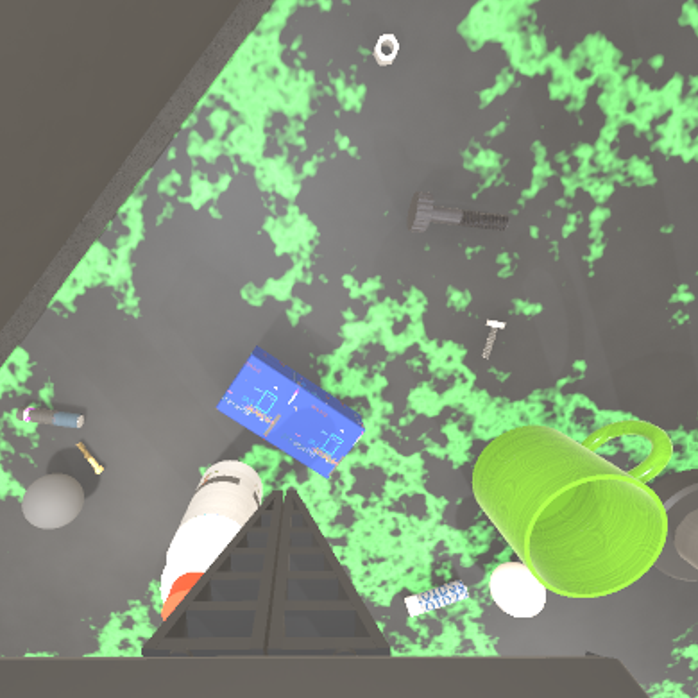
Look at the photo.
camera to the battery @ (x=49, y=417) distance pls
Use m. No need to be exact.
0.28 m
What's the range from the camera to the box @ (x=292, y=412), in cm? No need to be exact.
28 cm
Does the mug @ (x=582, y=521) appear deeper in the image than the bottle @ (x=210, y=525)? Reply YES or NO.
YES
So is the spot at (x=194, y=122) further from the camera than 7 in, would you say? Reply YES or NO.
YES
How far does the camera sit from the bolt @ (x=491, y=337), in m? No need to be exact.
0.31 m
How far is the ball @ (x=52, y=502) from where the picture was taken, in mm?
263 mm
